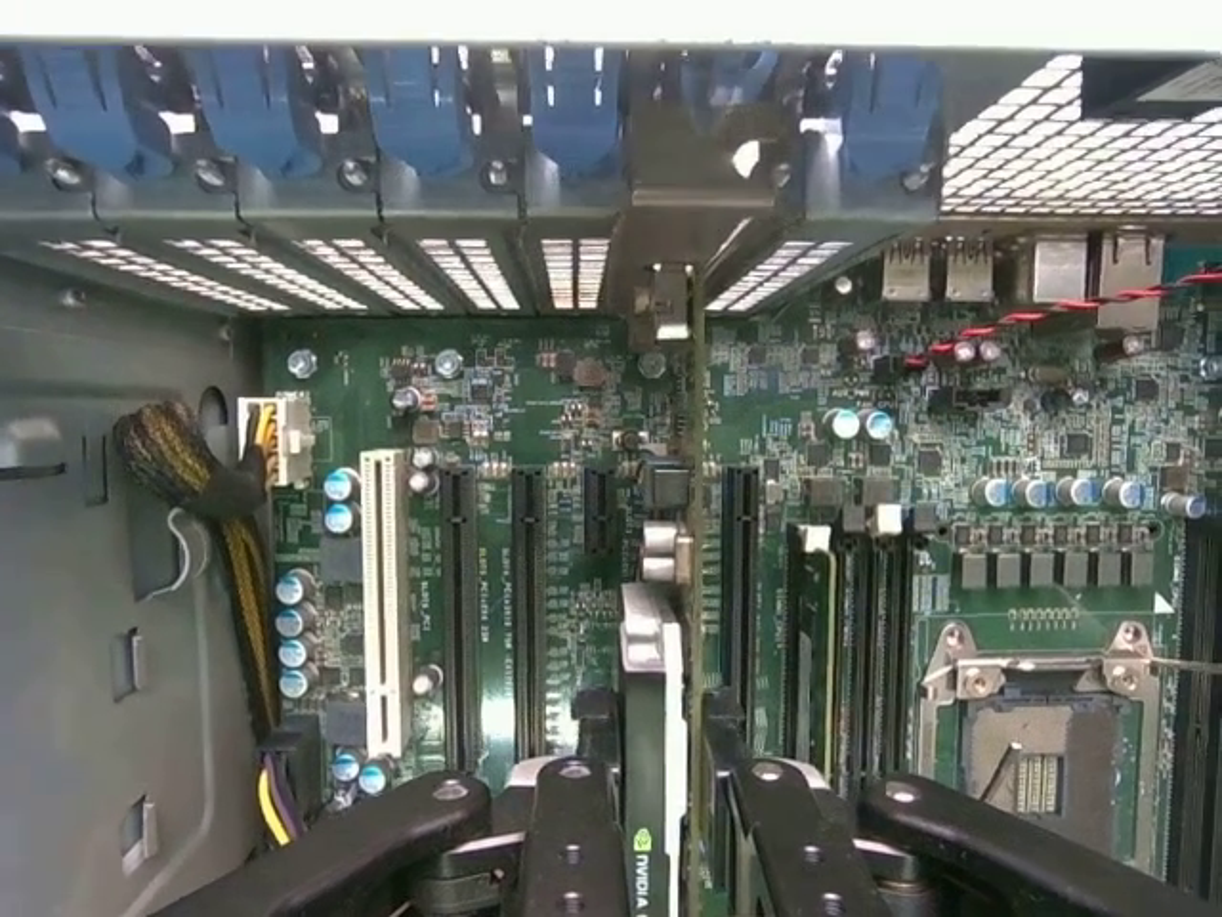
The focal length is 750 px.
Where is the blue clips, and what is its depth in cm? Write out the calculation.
Position in the image: (573, 94)
Edge pixels: (531, 115), (619, 115)
Size in pixels = 619 − 531 = 88 px
True size ≈ 1.1 cm
Depth = focal length × true size / size in pixels = 750 × 1.1 / 88 = 9.4 cm
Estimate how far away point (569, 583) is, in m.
0.222
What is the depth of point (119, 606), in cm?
15.8
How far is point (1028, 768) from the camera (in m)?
0.230
